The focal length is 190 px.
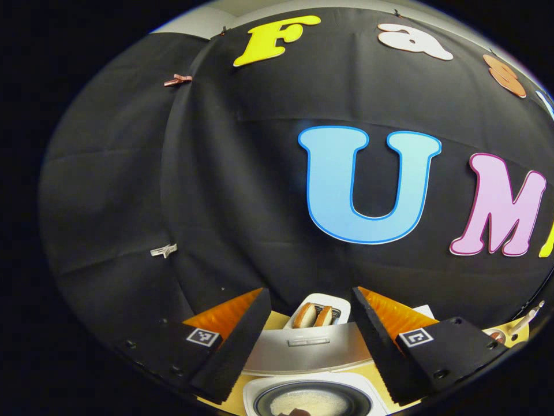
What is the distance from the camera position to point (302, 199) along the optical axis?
17.67 inches

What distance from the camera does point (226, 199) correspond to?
20.36 inches

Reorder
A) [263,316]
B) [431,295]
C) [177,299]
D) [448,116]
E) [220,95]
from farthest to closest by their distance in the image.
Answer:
[177,299], [220,95], [431,295], [448,116], [263,316]

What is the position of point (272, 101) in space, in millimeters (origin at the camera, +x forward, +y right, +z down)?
(419, -25, -320)

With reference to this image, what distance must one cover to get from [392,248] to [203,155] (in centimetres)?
59.7

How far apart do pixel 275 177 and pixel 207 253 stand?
1.210 feet

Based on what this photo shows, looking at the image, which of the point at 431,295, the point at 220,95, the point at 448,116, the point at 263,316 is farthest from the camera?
the point at 220,95

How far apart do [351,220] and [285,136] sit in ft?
0.92

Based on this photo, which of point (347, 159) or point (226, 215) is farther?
point (226, 215)

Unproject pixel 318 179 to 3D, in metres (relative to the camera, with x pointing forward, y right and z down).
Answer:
(0.419, 0.095, -0.077)

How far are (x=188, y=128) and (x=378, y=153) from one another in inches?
22.86

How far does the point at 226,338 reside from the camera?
2.91 inches

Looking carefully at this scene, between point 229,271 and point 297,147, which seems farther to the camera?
point 229,271

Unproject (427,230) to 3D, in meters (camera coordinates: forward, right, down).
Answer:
(0.311, 0.337, 0.058)

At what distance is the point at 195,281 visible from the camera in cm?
61.3

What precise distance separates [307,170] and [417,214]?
28.4 cm

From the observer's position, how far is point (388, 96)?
0.29 meters

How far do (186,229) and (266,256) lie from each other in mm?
302

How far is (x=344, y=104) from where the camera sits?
1.131 ft

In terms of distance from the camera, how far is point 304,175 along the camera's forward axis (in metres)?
0.43

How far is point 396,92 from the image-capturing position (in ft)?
0.91

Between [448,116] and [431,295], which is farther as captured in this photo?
[431,295]

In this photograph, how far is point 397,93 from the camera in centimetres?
27.6
